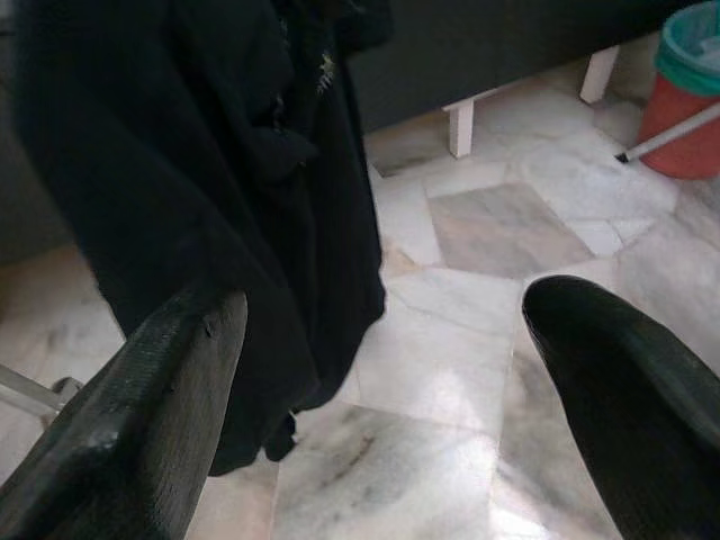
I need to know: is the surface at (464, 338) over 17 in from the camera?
Yes.

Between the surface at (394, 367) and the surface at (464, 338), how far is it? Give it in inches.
5.3 in.

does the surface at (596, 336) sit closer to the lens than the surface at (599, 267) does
Yes.

